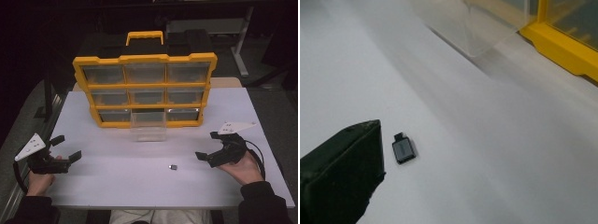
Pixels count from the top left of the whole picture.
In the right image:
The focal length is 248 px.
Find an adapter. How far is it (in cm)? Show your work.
Pixel: (403, 148)
Edge pixels: (393, 151), (412, 143)
Apparent size = sqrt((412 - 393)**2 + (151 - 143)**2) = 21 px
Actual size ~ 1.6 cm
Distance = focal length * actual size / apparent size = 248 * 1.6 / 21 = 18.9 cm
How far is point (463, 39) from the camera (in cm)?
21.6
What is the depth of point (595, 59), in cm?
20.9
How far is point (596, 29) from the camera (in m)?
0.202
